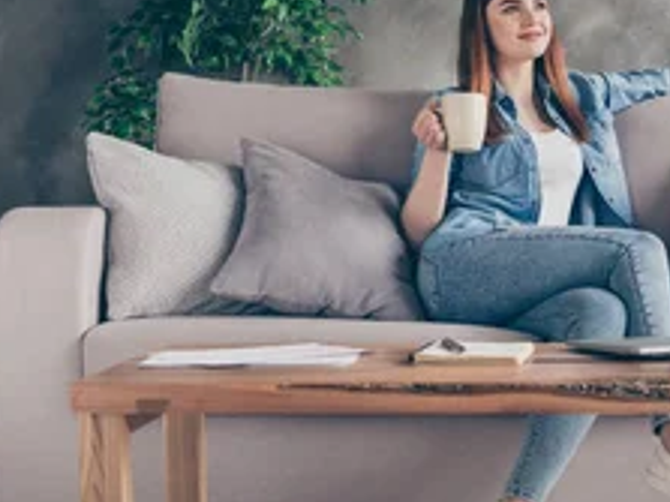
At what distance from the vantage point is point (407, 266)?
2624 mm

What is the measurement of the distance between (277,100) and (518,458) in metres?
1.13

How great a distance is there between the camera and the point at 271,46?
12.8ft

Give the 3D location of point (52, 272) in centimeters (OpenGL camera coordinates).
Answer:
(-49, -4, -243)

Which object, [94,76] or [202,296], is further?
[94,76]

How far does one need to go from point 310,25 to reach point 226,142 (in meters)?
1.07

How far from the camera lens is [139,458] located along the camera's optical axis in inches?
94.4

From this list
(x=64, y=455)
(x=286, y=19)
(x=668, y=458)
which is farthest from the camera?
(x=286, y=19)

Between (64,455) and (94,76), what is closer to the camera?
(64,455)

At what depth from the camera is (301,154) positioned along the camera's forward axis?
2.88 metres

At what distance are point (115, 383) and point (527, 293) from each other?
0.90m

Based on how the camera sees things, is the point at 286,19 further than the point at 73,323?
Yes

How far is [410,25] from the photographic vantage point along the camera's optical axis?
4.21m

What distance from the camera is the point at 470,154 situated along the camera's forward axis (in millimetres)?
2591

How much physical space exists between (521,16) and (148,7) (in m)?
1.67

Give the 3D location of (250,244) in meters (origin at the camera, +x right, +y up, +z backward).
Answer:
(-0.16, 0.01, -2.59)

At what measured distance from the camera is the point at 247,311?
8.40 ft

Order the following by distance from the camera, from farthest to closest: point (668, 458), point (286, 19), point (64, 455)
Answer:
point (286, 19) → point (64, 455) → point (668, 458)

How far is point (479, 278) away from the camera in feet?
7.72

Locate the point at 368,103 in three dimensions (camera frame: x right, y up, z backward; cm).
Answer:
(7, 32, -295)

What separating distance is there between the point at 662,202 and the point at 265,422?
100cm

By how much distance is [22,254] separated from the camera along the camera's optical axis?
8.00 feet

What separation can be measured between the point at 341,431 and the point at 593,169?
2.53 feet
